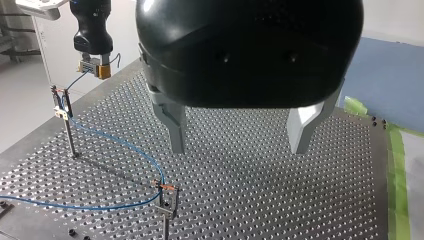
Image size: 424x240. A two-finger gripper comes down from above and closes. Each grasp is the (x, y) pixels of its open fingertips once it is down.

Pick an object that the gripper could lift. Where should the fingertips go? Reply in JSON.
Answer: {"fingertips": [[47, 108], [76, 95]]}

